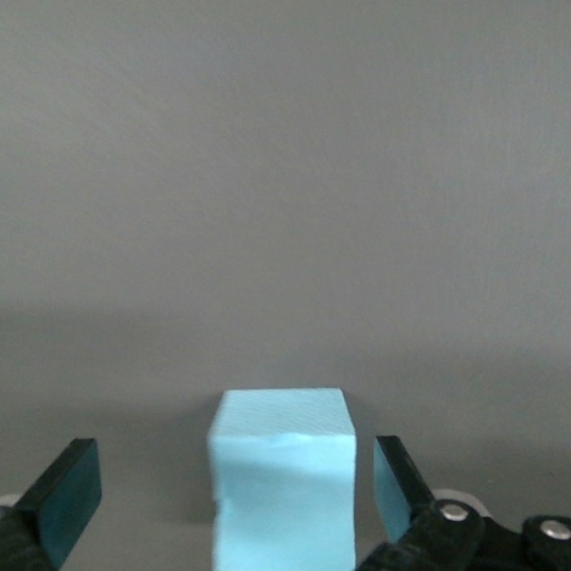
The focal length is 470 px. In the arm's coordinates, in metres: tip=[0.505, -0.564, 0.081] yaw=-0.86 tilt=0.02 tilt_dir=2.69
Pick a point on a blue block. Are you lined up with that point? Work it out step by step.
Blue block: at (277, 478)
Where the gripper would land: (247, 422)
Error right in the image ~ 0.014 m
Error up in the image ~ -0.021 m
Image right, in the arm's axes = (cos(yaw), sin(yaw)) = (cos(-0.86), sin(-0.86)) = (0.652, -0.758)
Image up, in the arm's axes = (-sin(yaw), cos(yaw)) = (0.758, 0.652)
Move = error right * image right + error up * image up = 0.014 * (0.652, -0.758) + (-0.021) * (0.758, 0.652) = (-0.007, -0.024) m
Target = tip + move = (0.505, -0.564) + (-0.007, -0.024) = (0.498, -0.588) m
Distance to move = sqrt((-0.007)**2 + (-0.024)**2) = 0.025 m
Lined up (within 0.02 m)? 0.025 >= 0.02, so no
